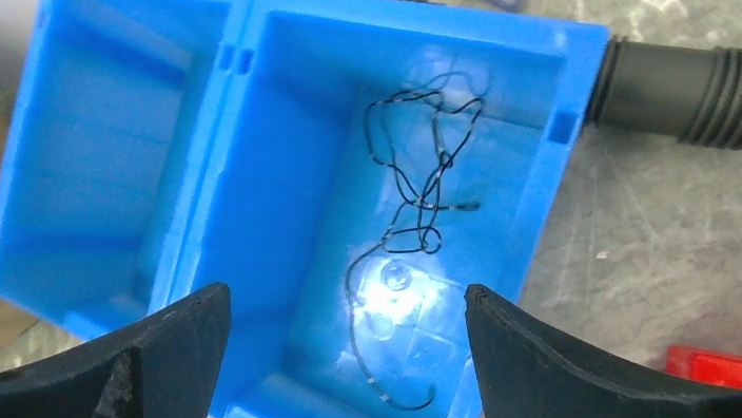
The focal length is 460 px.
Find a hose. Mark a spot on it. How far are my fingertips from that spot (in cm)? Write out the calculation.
Where the fingertips would meet: pixel (344, 292), depth ~ 14.9 cm
Hose: pixel (708, 89), depth ~ 20.4 cm
Forward = object depth - fingertip depth = 20.4 - 14.9 = 5.5 cm
Right of the fingertips ~ 16.2 cm
Down from the fingertips ~ -8.4 cm
Total distance = sqrt(forward**2 + right**2 + down**2) = sqrt(5.5**2 + 16.2**2 + (-8.4)**2) = 19.1 cm
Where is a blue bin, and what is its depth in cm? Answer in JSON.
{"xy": [229, 141], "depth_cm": 21.4}
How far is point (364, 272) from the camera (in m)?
0.303
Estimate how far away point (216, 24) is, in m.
0.256
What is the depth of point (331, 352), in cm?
31.0
